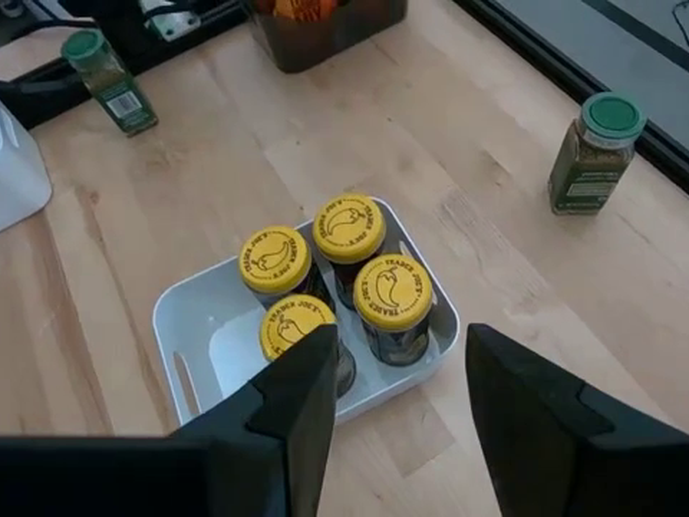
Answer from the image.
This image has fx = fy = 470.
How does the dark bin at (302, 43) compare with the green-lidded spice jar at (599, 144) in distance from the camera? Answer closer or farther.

farther

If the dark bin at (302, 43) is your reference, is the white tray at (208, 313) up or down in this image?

down

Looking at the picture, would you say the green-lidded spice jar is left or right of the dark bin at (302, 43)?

right

